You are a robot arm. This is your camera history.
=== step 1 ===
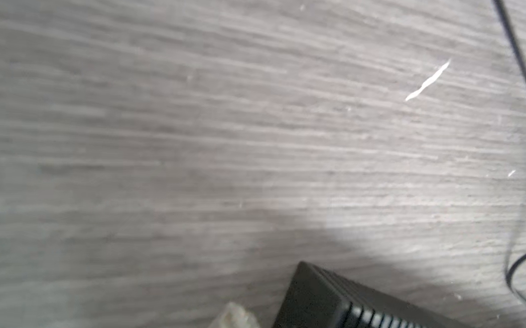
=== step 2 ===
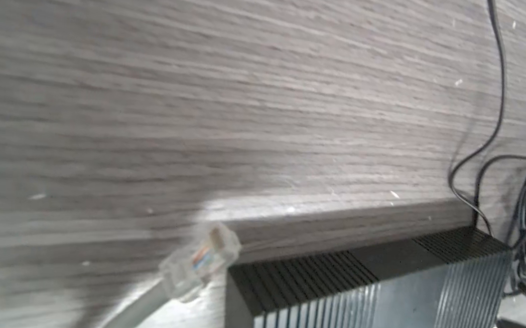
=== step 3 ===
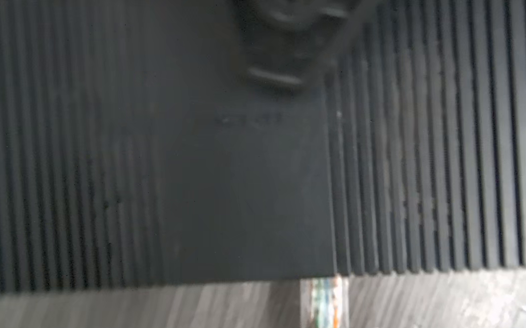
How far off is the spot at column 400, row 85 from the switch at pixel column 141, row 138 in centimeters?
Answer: Approximately 6 centimeters.
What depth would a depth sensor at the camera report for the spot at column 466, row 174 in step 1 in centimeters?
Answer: Approximately 13 centimeters.
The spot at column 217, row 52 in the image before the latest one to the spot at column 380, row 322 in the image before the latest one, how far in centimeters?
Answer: Approximately 11 centimeters.
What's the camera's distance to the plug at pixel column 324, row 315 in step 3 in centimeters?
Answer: Approximately 8 centimeters.
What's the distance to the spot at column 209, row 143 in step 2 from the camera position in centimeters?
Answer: Approximately 11 centimeters.
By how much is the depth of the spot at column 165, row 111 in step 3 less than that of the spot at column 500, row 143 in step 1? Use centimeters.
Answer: 4 centimeters.
